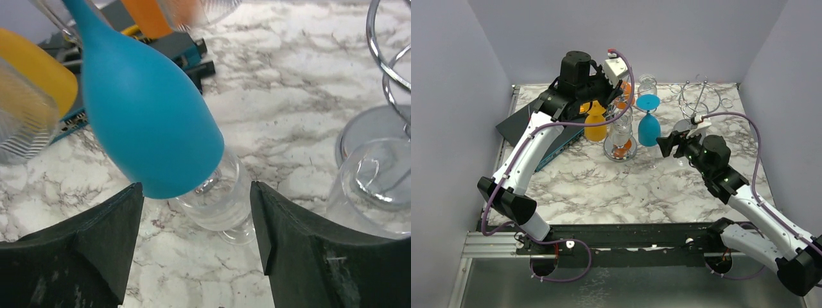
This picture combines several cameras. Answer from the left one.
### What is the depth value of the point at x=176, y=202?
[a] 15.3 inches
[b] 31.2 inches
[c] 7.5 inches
a

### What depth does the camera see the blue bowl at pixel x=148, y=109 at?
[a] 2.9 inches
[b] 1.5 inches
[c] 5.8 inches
c

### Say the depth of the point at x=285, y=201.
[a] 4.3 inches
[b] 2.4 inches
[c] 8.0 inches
a

